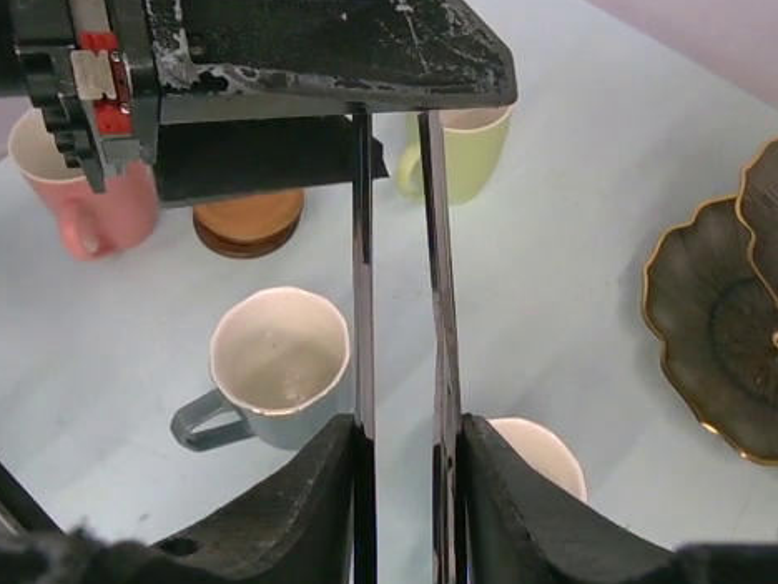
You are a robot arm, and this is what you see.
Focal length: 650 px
In standard image pixel coordinates, would the check x(the pink mug at (100, 225)) < x(the yellow-green mug at (481, 145)) pass? Yes
If the yellow-green mug at (481, 145) and the pink mug at (100, 225) are sorted by x with reverse=True, which ends up last, the yellow-green mug at (481, 145) or the pink mug at (100, 225)? The pink mug
